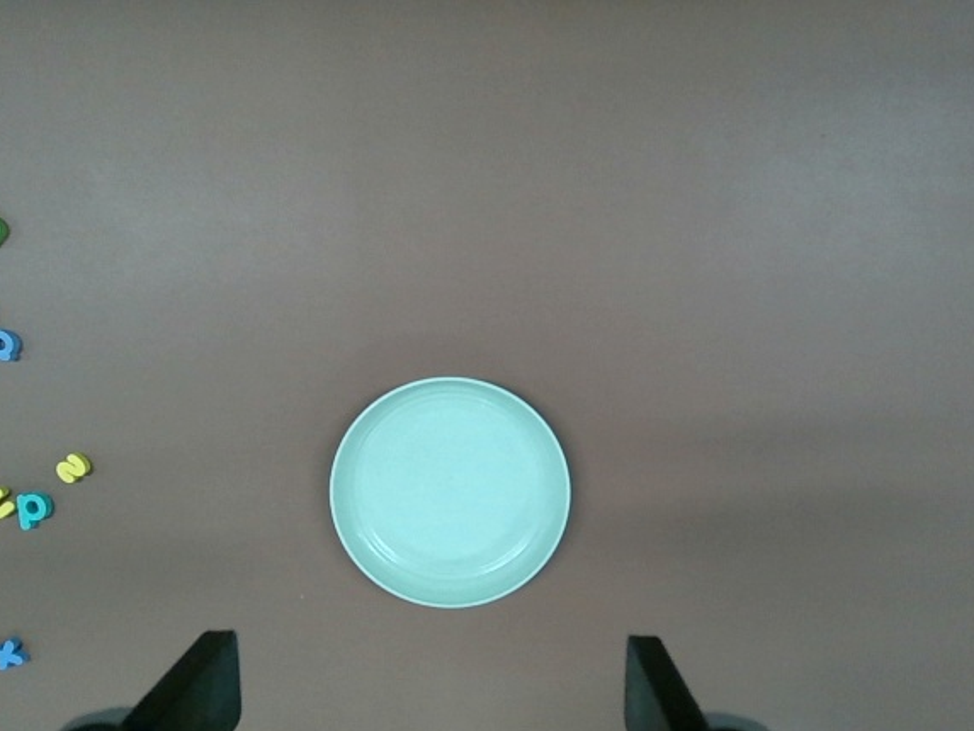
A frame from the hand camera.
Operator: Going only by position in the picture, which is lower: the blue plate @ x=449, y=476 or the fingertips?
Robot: the fingertips
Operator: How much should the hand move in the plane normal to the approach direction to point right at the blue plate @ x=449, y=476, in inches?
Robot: 0.5 inches left; 1.7 inches down
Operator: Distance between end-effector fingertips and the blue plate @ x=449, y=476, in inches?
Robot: 15.6 inches
